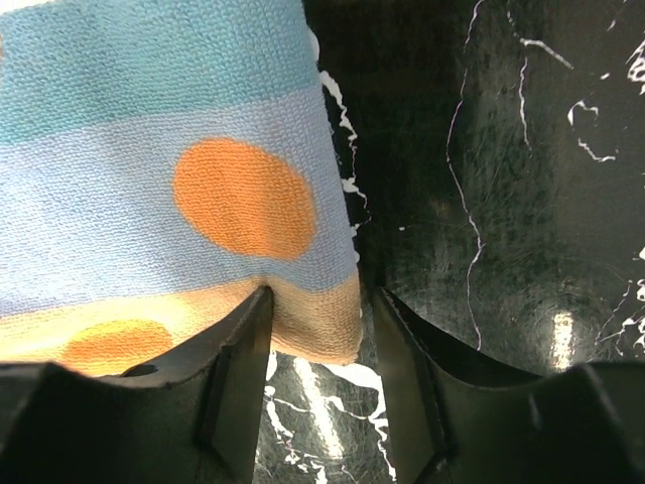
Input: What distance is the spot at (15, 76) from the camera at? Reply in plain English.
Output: From where the picture was taken, the spot at (15, 76) is about 104 mm away.
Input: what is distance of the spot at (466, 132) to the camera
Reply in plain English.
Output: Seen from the camera, the spot at (466, 132) lies at a depth of 121 mm.
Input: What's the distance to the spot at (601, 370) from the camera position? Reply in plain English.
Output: Measured from the camera, the spot at (601, 370) is 34 mm away.
